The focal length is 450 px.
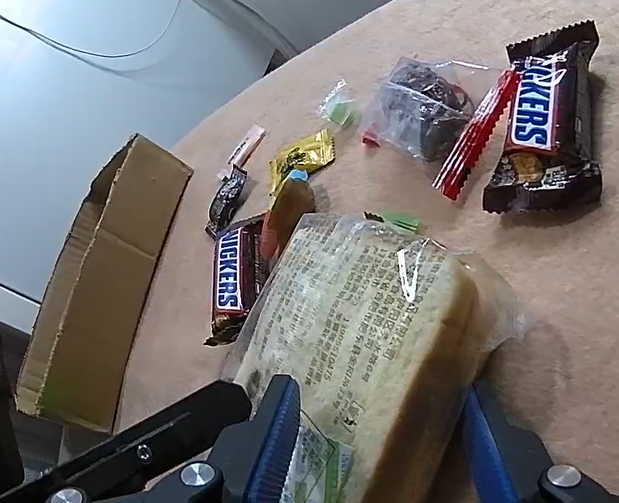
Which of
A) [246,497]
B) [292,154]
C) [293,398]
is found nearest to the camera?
[246,497]

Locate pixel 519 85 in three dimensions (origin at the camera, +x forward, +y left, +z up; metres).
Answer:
(0.144, -0.074, 0.062)

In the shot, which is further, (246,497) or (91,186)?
(91,186)

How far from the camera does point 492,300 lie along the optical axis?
0.368ft

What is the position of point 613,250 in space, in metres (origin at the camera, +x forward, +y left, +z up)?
(0.111, -0.089, 0.001)

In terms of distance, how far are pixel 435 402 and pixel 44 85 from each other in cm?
63.0

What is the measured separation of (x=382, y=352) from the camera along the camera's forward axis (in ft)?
0.349

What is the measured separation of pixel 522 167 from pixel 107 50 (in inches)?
25.66

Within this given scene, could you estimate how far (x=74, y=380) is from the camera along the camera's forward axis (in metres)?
0.292

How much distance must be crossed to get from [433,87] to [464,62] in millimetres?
45

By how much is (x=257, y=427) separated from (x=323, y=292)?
49 millimetres

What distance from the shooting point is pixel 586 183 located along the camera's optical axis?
0.392 feet

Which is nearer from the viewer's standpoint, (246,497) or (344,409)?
(246,497)

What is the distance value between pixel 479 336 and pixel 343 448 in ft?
0.145

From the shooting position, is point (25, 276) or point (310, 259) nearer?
point (310, 259)

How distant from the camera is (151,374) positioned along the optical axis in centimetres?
28.9

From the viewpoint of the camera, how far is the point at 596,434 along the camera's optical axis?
9.2 centimetres

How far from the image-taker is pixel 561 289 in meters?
0.119

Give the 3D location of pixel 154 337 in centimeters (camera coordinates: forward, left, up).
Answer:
(31.1, 11.4, -6.0)

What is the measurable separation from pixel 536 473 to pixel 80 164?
0.610 meters

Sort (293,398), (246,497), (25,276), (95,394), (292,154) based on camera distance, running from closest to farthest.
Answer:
(246,497), (293,398), (292,154), (95,394), (25,276)

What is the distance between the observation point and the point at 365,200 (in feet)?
0.676

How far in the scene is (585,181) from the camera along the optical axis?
11.9 cm
